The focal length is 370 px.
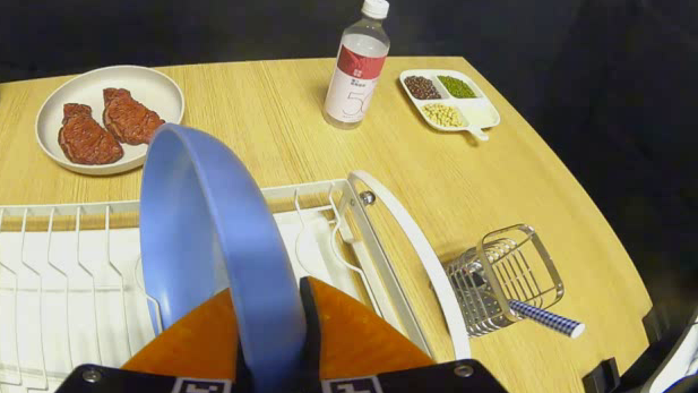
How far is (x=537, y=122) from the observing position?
102.4 cm

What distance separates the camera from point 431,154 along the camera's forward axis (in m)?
0.493

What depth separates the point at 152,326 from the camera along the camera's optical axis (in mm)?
258

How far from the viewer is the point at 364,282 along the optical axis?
13.22 inches

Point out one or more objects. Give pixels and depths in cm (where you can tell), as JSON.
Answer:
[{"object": "clear bottle", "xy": [358, 69]}, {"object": "blue plate", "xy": [214, 239]}, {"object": "wooden counter", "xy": [286, 121], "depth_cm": 46.5}, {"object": "white wire dish rack", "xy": [36, 287]}, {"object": "small wire basket", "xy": [506, 281]}, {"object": "spoon handle", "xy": [550, 321]}]

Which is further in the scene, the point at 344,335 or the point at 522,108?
the point at 522,108

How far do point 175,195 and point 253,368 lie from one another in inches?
6.57

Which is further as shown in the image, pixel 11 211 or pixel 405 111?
pixel 405 111

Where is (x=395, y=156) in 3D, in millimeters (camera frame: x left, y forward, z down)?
(-60, 474, -56)

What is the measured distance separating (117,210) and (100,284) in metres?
0.083

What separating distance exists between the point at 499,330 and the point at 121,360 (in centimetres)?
34.9

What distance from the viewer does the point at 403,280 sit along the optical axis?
1.178 feet

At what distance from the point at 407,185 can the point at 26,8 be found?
0.655m

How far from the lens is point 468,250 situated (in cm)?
32.3

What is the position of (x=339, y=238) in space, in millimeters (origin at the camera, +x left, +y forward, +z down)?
(8, 363, 47)

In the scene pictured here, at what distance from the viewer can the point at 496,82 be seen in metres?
0.887

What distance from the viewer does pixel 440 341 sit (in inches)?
12.79

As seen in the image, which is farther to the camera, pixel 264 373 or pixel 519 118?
pixel 519 118
